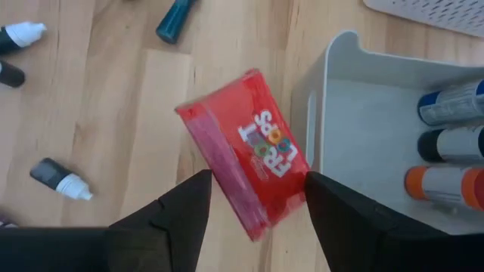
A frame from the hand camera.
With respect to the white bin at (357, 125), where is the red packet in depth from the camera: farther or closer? closer
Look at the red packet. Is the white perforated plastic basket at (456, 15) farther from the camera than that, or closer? farther
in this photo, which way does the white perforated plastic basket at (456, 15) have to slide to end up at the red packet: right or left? left
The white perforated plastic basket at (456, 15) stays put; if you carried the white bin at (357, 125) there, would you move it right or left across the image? right
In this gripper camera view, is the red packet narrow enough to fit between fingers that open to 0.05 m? Yes
